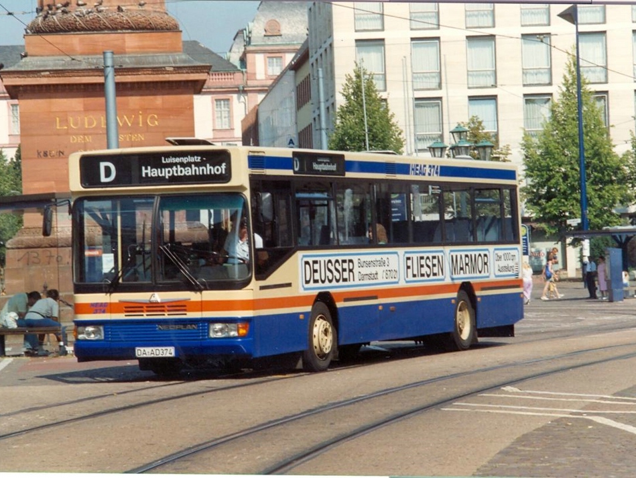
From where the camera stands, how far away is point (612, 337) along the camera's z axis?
76.2 feet

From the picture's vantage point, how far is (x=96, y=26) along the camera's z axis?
2762cm

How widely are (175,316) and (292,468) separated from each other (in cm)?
657

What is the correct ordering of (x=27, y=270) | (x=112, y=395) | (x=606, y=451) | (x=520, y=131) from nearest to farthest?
(x=606, y=451), (x=112, y=395), (x=27, y=270), (x=520, y=131)

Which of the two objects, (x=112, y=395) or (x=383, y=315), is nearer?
(x=112, y=395)

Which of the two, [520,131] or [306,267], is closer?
[306,267]

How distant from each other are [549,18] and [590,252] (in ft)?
50.7

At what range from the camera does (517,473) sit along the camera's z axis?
28.6ft

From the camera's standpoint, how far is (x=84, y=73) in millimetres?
26762

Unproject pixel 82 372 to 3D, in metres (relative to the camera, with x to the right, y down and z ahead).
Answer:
(-3.17, 1.80, 18.66)

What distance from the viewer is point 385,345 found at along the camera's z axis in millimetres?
23603

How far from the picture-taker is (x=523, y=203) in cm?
6507

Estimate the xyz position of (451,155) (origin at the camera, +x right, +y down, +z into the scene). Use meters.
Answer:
(5.01, -3.14, 51.91)

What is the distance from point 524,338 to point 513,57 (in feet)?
117

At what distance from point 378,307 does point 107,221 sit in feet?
13.6

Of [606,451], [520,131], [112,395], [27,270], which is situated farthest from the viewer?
[520,131]

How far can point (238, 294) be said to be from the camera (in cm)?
1530

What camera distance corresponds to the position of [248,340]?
15.3 m

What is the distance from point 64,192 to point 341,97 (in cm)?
4010

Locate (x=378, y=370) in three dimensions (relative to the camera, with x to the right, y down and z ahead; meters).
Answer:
(0.75, 1.62, 17.06)

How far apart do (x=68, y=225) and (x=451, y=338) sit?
1016 centimetres

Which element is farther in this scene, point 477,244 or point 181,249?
point 477,244

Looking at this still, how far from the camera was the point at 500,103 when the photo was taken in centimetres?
6426
